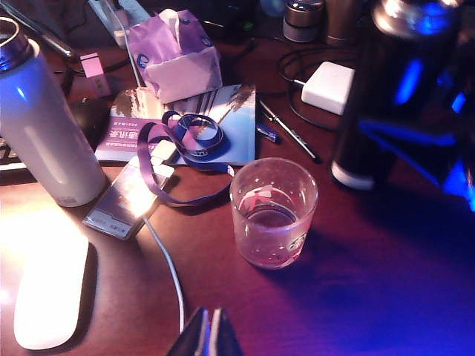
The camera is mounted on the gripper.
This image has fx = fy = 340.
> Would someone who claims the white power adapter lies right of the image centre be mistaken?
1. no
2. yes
1
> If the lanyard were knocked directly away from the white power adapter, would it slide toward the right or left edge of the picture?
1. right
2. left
2
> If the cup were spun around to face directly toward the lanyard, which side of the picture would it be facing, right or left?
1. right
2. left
2
